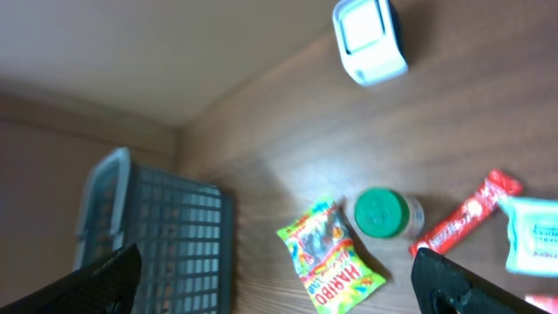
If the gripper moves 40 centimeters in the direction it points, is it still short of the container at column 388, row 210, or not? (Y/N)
N

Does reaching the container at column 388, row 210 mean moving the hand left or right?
Right for the container at column 388, row 210.

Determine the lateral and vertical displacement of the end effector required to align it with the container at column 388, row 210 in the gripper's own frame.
You'd move 13.8 centimeters to the right and 13.7 centimeters down.

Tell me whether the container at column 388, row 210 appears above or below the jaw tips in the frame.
In the frame, the container at column 388, row 210 is above the jaw tips.

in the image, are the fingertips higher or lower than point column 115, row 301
In the image, the fingertips appear higher than point column 115, row 301.

